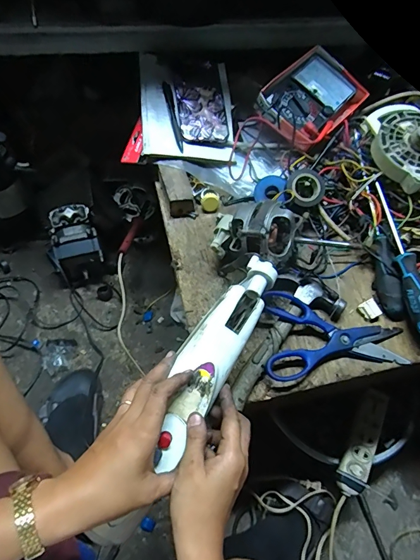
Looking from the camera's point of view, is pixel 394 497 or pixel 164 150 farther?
pixel 394 497

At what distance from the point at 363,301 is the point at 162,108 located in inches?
17.31

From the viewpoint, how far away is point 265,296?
1.641ft

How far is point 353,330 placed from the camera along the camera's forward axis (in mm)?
494

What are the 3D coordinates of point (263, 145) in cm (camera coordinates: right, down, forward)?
(9.2, -23.1, 64.5)

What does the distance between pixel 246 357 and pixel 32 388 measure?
1.674 feet

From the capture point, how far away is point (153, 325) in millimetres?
849

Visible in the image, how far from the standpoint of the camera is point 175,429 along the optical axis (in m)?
0.383

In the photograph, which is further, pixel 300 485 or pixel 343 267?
pixel 300 485

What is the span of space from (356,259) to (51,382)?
633 millimetres

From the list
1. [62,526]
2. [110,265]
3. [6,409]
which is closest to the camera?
[62,526]

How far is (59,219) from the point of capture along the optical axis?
798 millimetres

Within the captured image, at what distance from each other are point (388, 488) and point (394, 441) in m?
0.116

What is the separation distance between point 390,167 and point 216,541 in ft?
1.688

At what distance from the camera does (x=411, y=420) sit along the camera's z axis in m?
0.691

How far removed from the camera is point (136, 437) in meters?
0.342

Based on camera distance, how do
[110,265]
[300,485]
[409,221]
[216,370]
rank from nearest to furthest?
[216,370] < [409,221] < [300,485] < [110,265]

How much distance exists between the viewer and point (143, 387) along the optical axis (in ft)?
1.242

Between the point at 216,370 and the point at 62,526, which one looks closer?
the point at 62,526

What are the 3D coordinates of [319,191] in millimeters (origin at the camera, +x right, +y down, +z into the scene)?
(161, -131, 550)

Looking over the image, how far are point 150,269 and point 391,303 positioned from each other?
1.847 ft

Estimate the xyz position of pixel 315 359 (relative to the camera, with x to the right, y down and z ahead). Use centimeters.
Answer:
(13.3, 10.0, 46.8)

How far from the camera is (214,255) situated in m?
0.562
